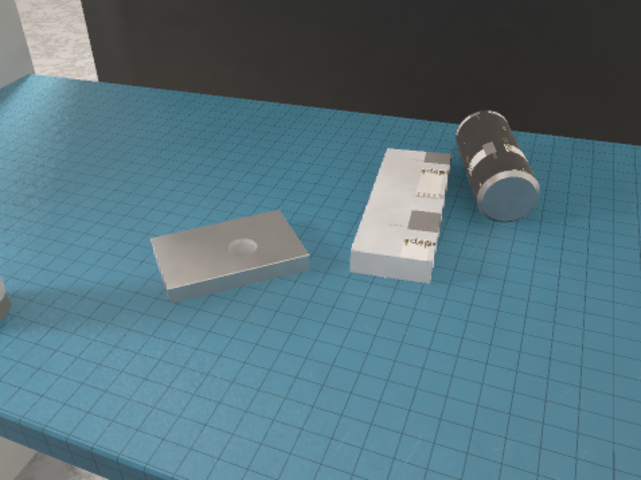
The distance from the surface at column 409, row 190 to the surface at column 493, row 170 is 3 in.
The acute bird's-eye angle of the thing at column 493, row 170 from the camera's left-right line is 89 deg.
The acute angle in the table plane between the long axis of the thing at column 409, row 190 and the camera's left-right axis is 76 deg.
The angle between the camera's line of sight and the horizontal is 35 deg.
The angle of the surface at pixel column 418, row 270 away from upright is 0 deg.
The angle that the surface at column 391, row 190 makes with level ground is 0 deg.
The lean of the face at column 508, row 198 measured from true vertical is 0 deg.
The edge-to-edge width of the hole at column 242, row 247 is 1 in.
